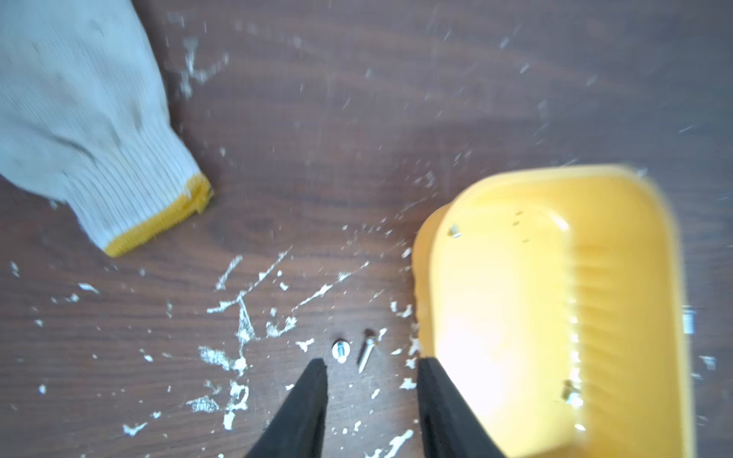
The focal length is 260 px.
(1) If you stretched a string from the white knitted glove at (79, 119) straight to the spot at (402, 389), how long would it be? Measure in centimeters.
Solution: 26.8 centimeters
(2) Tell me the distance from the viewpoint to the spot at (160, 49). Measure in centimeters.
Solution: 16.9 centimeters
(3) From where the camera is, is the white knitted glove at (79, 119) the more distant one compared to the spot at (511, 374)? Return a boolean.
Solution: False
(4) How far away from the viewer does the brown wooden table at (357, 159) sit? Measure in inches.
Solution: 7.5 inches
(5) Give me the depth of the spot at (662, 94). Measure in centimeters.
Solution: 24.1 centimeters
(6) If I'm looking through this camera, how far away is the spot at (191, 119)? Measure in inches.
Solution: 6.8 inches
